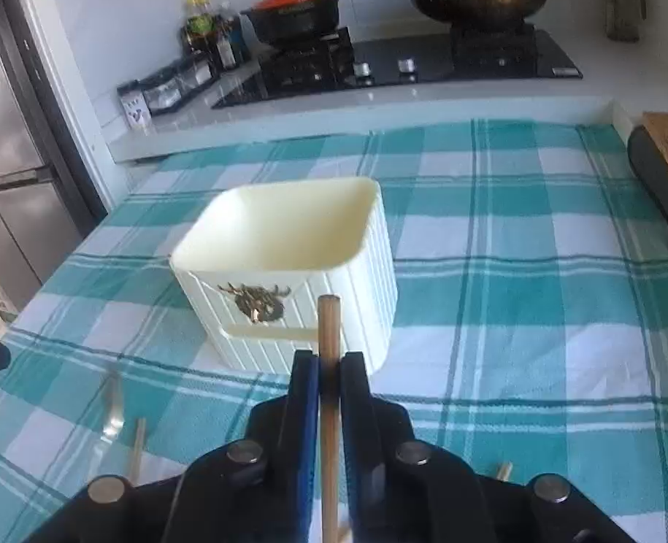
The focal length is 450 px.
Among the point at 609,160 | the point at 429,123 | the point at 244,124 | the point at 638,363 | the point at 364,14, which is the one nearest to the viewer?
the point at 638,363

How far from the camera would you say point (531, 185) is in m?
0.541

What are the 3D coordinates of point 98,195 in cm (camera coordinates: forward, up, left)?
(93.7, 17.2, 55.0)

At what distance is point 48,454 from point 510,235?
548 mm

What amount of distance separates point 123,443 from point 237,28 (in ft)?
3.949

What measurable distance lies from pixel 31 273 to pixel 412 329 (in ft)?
4.836

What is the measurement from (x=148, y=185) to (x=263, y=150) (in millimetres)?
237

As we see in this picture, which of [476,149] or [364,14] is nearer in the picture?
[476,149]

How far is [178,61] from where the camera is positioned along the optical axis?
1.031 metres

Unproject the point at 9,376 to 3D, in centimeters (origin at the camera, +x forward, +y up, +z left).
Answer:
(46.0, -14.4, 41.7)

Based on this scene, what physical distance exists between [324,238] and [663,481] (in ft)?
1.187

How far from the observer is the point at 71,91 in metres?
0.794

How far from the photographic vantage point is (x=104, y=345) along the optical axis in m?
0.476

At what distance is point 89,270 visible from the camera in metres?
0.612

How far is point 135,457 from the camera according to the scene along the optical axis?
0.349 meters

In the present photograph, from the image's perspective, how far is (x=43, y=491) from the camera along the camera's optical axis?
1.070 feet

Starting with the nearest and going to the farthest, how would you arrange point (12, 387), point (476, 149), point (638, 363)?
point (638, 363) → point (12, 387) → point (476, 149)

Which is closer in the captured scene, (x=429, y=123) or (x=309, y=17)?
(x=429, y=123)

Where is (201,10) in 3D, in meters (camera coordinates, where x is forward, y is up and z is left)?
(1.122, 0.765, 0.390)

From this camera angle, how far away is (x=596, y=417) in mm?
291

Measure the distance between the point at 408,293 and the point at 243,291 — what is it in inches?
7.18

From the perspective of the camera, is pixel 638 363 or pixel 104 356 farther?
pixel 104 356

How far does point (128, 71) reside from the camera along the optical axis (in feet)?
3.130
